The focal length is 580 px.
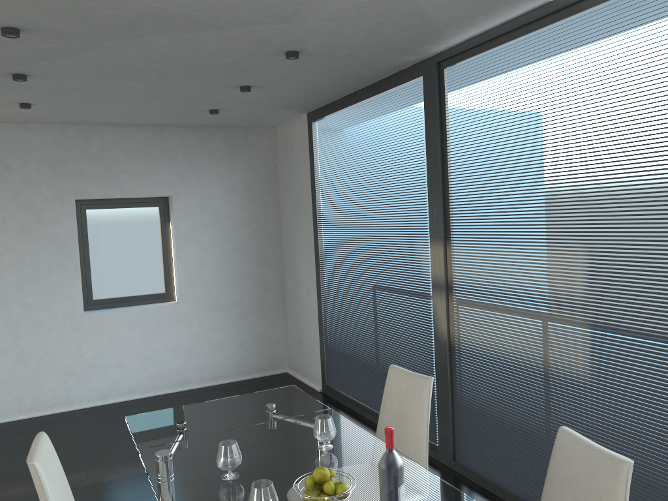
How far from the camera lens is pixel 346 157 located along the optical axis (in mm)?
4897

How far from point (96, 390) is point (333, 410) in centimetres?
359

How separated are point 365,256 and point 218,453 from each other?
2.70 m

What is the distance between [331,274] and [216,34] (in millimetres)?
2655

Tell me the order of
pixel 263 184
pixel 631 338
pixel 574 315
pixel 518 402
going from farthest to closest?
1. pixel 263 184
2. pixel 518 402
3. pixel 574 315
4. pixel 631 338

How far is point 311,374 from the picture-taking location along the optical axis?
19.3 ft

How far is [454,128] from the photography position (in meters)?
3.60

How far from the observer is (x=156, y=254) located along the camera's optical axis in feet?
19.8

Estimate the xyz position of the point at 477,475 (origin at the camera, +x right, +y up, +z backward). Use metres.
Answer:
(0.89, -1.40, -3.60)

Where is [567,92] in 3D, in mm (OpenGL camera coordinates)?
(1135, 767, -2807)

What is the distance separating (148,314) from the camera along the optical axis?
19.0 feet

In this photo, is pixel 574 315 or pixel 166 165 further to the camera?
pixel 166 165

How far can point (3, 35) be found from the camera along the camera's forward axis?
281 centimetres

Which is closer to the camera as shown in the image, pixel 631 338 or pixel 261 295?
pixel 631 338

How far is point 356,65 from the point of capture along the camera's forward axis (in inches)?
152

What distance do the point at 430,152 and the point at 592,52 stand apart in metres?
1.29

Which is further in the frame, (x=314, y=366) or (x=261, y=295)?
(x=261, y=295)

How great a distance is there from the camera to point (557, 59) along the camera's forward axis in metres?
2.85

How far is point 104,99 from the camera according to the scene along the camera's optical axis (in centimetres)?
447

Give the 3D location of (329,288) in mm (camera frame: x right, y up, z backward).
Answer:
(-45, -354, -5367)

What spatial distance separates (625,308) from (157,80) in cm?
321

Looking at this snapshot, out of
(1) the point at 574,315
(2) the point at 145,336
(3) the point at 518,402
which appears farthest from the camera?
(2) the point at 145,336

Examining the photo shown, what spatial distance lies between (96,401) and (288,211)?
105 inches
